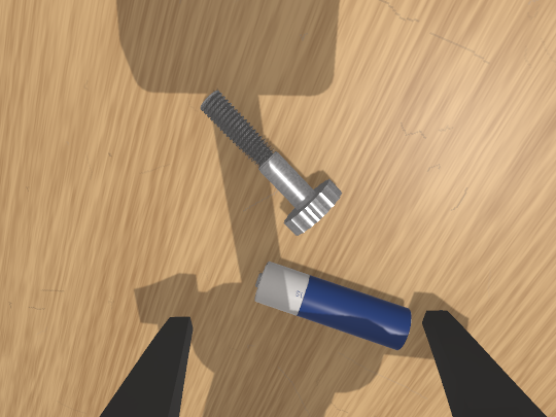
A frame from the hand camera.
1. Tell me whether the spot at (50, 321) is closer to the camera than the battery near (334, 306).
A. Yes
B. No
B
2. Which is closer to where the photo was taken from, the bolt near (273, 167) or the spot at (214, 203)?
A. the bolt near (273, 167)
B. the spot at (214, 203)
A
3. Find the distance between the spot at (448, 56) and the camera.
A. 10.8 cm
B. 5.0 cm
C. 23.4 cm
A
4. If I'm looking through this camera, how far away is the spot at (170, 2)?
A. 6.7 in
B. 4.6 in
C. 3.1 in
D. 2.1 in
B
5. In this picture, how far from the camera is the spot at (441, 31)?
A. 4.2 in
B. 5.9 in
A
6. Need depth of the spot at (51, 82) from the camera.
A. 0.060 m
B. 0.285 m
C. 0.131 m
C
